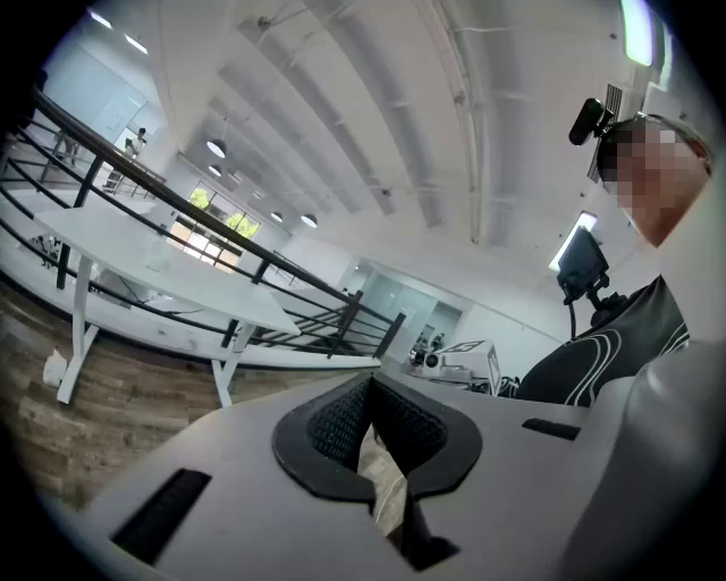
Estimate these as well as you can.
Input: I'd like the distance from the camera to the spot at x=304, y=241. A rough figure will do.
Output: around 660 cm
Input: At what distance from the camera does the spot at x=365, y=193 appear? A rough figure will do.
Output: around 469 cm
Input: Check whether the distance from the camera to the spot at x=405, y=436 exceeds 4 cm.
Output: yes
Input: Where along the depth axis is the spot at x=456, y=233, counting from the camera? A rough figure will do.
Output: around 408 cm
